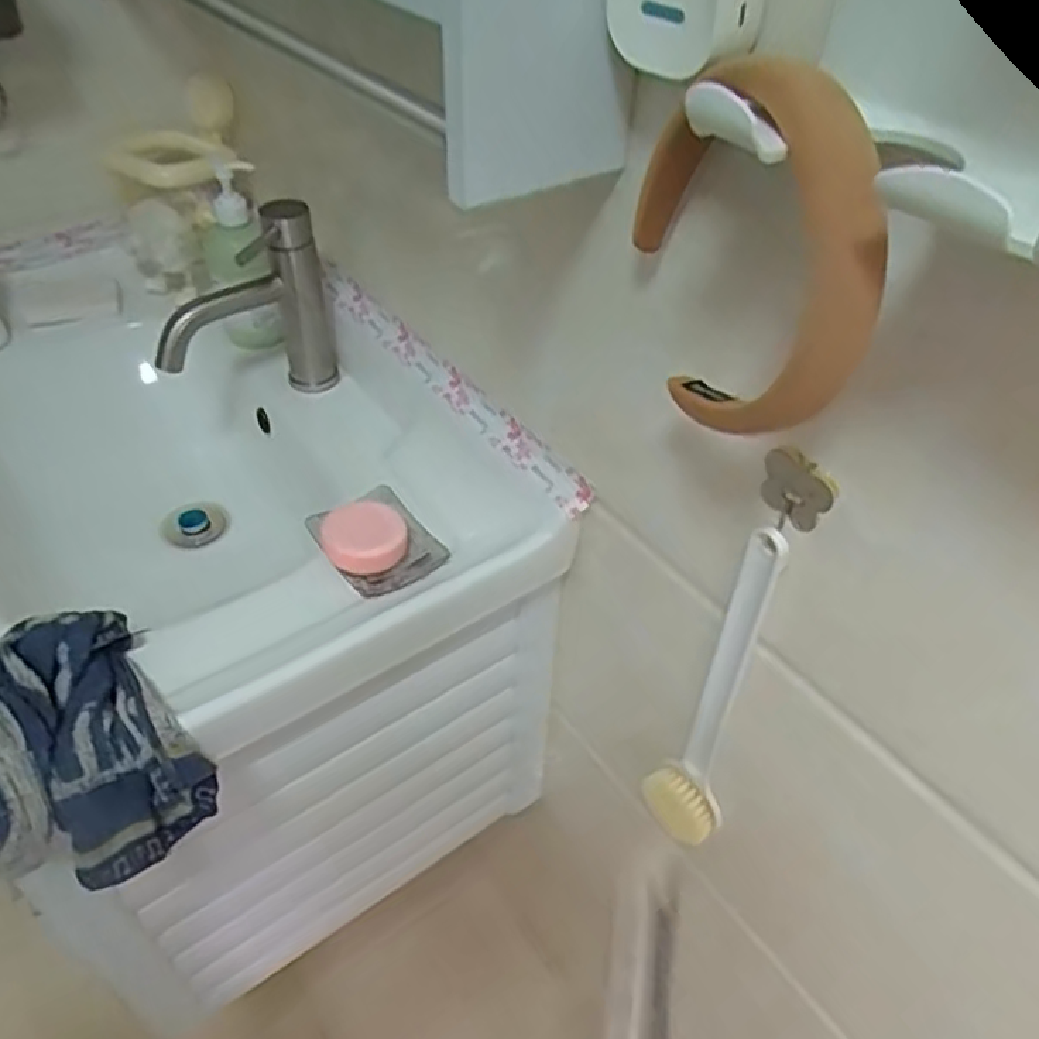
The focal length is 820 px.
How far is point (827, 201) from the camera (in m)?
0.356
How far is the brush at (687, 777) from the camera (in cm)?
57.7
